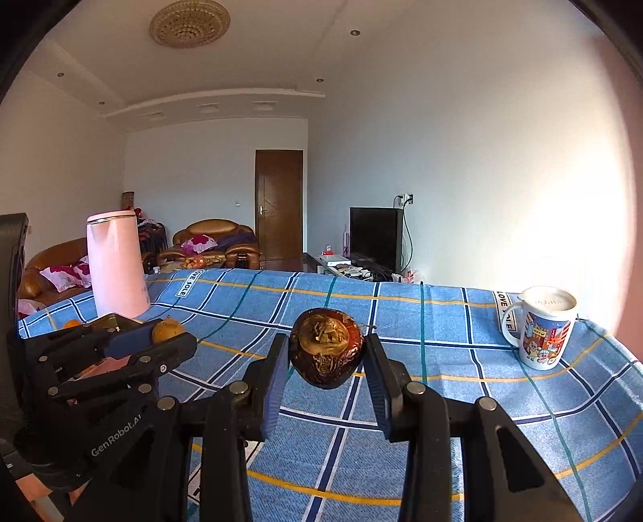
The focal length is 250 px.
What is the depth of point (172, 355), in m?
0.123
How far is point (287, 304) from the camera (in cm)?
41.2
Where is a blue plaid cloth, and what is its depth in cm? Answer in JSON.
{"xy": [326, 463], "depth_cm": 15.5}
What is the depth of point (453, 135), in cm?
113.3
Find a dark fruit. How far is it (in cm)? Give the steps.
Pixel: (324, 347)
Opposite edges: (289, 341), (361, 356)
Apparent span = sqrt((361 - 289)^2 + (356 - 341)^2) = 74 px
Physical span ≈ 3.5 cm
Distance from the camera = focal length * physical span / apparent span = 250 * 3.5 / 74 = 11.8 cm
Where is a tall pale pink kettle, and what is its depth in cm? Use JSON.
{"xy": [119, 285], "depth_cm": 36.0}
